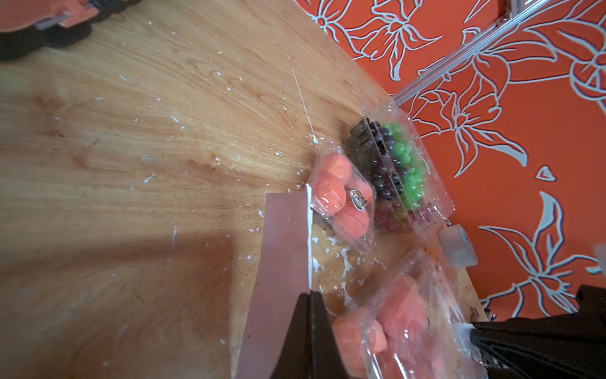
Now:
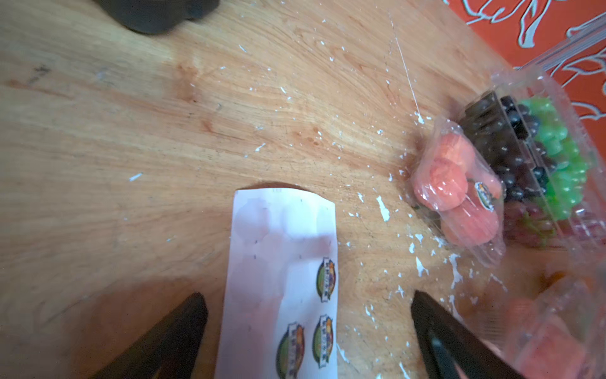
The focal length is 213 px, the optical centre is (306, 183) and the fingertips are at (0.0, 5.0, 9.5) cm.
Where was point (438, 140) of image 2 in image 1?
[323, 159]
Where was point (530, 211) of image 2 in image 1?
[394, 206]
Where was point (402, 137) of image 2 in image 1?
[299, 156]
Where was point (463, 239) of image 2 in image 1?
[346, 236]
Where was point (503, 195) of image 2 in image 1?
[374, 197]
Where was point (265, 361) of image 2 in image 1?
out of view
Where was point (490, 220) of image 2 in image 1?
[363, 218]
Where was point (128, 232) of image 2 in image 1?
out of view
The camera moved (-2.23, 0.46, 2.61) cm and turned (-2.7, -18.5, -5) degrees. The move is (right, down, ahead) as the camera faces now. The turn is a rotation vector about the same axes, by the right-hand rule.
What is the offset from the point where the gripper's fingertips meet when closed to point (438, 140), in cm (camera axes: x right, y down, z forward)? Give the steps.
Same point in image 1: (323, 159)
Lens distortion: small
Corrected for the turn = (323, 159) rotated by (2.7, 18.5, 5) degrees = (400, 151)
Shift in x = 400 - 438 = -38 px
Pixels from centre = 400 - 306 = 94 px
Depth = (focal length * move right - pixels from centre * move ahead) / shift = (213 * (-2.23) - 94 * 2.61) / (-38) = (-474.99 - 245.34) / (-38) = -720.33 / (-38) = 19.0 cm
Right of the camera ≈ 11.8 cm
Down from the camera ≈ -3.6 cm
Offset = (right, down, depth) - fingertips = (11.8, -3.6, 19.0) - (0.0, 5.0, 9.5) = (11.8, -8.6, 9.5) cm
Between the fingers? no
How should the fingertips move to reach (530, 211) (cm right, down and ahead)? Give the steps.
Same point in image 1: (394, 206)
Lens distortion: small
Corrected for the turn = (394, 206) rotated by (2.7, 18.5, 5) degrees = (487, 212)
Shift in x = 487 - 530 = -43 px
Pixels from centre = 487 - 306 = 181 px
Depth = (focal length * move right - pixels from centre * move ahead) / shift = (213 * (-2.23) - 181 * 2.61) / (-43) = (-474.99 - 472.41) / (-43) = -947.4 / (-43) = 22.0 cm
Right of the camera ≈ 23.2 cm
Down from the camera ≈ 2.7 cm
Offset = (right, down, depth) - fingertips = (23.2, 2.7, 22.0) - (0.0, 5.0, 9.5) = (23.2, -2.3, 12.5) cm
Between the fingers? no
